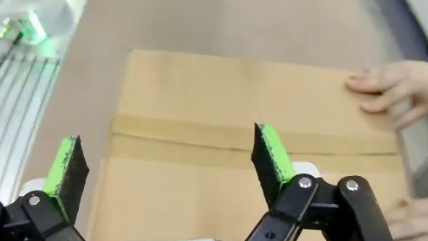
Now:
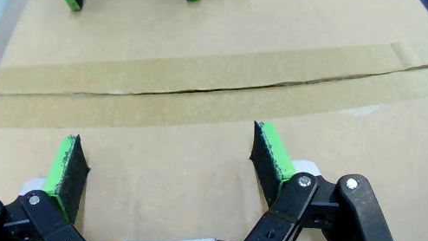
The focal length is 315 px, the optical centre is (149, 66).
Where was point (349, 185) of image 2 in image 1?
on the gripper
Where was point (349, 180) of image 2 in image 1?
on the gripper
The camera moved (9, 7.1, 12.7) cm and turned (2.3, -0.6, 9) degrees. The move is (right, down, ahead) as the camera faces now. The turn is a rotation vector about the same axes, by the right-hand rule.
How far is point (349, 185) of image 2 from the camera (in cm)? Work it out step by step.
Match in image 1: it moves with the camera, so can't triangulate
Depth by eye ≈ 8.3 cm
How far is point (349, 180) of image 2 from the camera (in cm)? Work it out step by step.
Match in image 1: it moves with the camera, so can't triangulate
Depth by eye ≈ 8.5 cm
